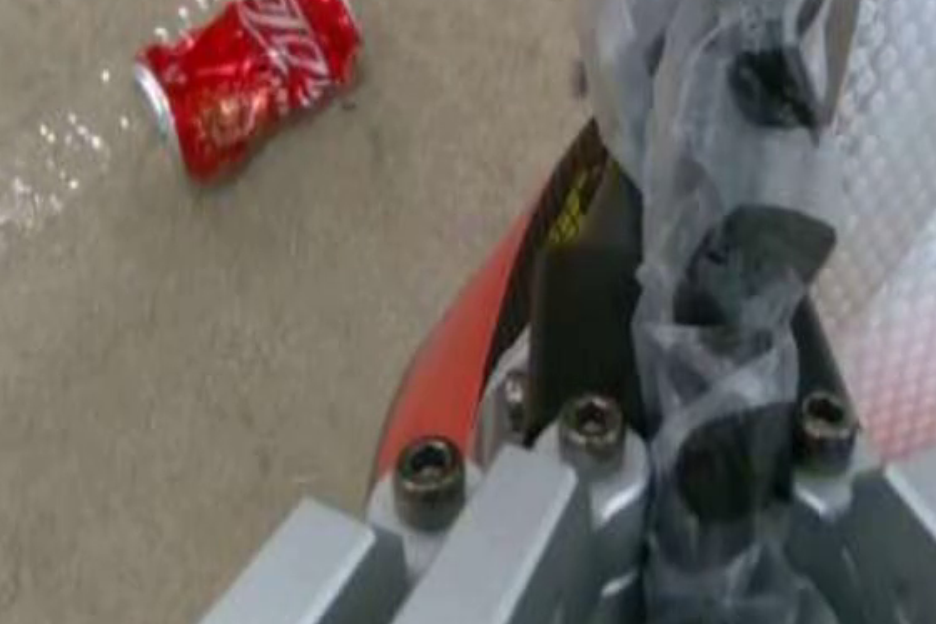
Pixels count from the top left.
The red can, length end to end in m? roughly 0.118 meters
